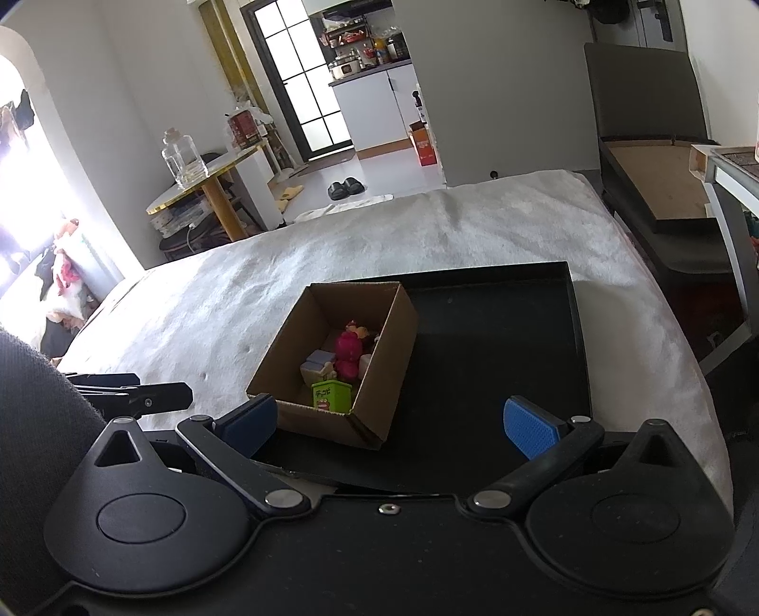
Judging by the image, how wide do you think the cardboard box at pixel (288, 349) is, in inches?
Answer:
about 7 inches
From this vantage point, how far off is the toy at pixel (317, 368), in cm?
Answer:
about 42 centimetres
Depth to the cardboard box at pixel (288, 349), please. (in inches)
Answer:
about 17 inches
